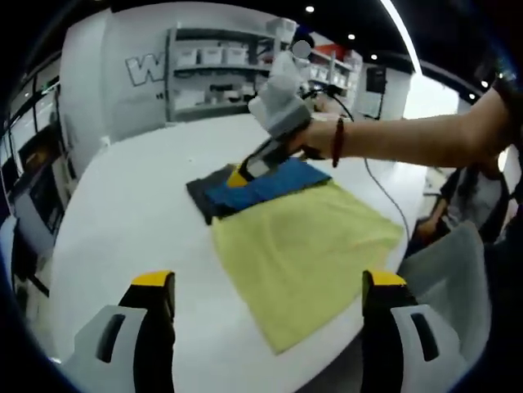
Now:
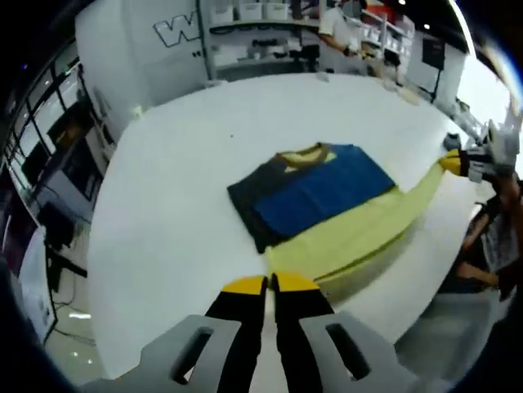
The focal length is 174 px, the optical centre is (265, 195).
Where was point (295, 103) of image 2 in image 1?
[243, 132]
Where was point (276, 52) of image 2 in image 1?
[231, 97]
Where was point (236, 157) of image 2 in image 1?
[192, 168]
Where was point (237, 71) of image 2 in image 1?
[194, 114]
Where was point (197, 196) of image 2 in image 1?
[158, 195]
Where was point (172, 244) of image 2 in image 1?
[134, 230]
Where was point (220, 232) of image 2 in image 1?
[177, 216]
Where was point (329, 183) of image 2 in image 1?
[271, 178]
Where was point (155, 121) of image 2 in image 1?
[122, 148]
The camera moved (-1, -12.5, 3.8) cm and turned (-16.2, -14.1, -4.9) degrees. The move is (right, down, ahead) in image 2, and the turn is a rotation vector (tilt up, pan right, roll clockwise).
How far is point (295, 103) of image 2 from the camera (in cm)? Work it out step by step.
In image 1: (243, 132)
Lens distortion: too large to triangulate
Depth by eye ~ 59.0 cm
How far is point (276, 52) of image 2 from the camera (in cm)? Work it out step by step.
In image 1: (231, 97)
Lens distortion: too large to triangulate
Depth by eye ~ 171.4 cm
